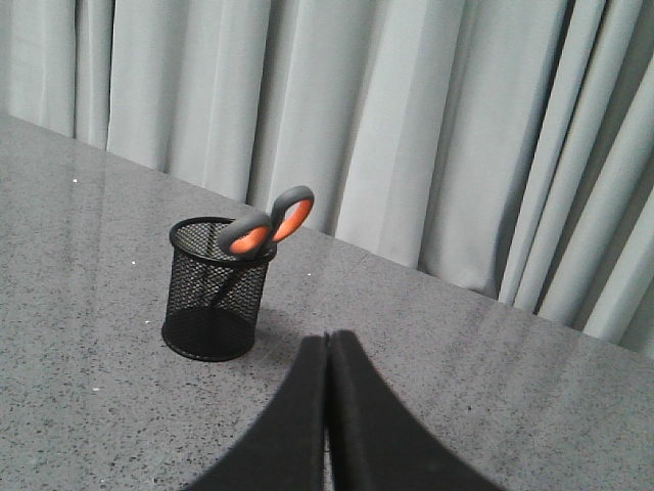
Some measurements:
Prompt: Depth reading at the spot at (299, 95)?
Response: The camera is 687 mm from the spot at (299, 95).

Prompt: What's the spatial distance between the spot at (338, 49) and the spot at (425, 459)?
Response: 659 mm

Prompt: Please report the distance between the lens and the spot at (338, 49).
Response: Roughly 665 mm.

